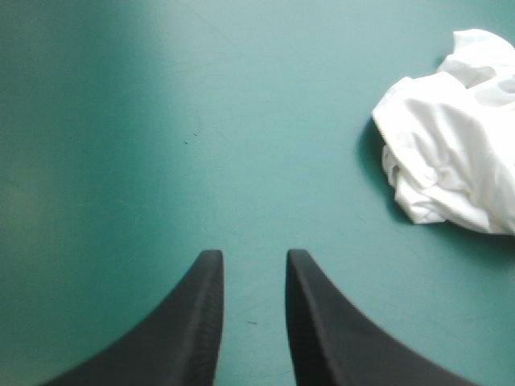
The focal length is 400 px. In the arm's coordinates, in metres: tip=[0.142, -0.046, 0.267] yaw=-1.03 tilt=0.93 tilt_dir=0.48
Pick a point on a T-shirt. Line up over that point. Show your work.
T-shirt: pixel (455, 137)
Spot straight below the gripper: (239, 365)
Offset right in the picture: about 0.189 m
Offset up in the picture: about 0.176 m
Picture right, in the arm's axes = (cos(yaw), sin(yaw)) = (cos(-1.03), sin(-1.03)) = (0.515, -0.857)
Picture up, in the arm's axes = (-sin(yaw), cos(yaw)) = (0.857, 0.515)
Move = offset right * picture right + offset up * picture up = 0.189 * (0.515, -0.857) + 0.176 * (0.857, 0.515) = (0.248, -0.071) m
Target = tip + move = (0.142, -0.046) + (0.248, -0.071) = (0.390, -0.117) m
Length of the move = sqrt(0.248^2 + (-0.071)^2) = 0.258 m
Lined up already (within 0.02 m)? 0.258 >= 0.02, so no
